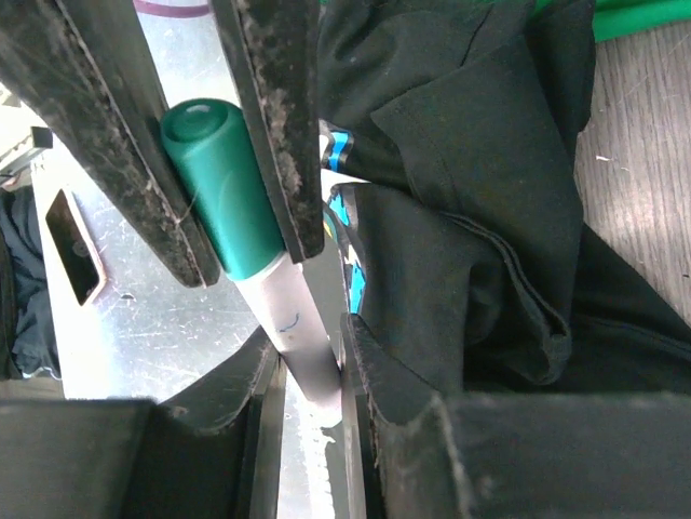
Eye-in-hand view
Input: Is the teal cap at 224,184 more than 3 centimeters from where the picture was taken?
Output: yep
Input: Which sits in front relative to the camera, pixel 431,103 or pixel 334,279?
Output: pixel 431,103
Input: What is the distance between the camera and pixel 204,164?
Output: 6.2 centimeters
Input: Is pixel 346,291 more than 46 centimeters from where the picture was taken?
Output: nope
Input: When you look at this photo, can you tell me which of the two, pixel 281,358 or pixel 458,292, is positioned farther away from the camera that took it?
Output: pixel 458,292
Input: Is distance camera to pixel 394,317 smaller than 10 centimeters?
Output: nope
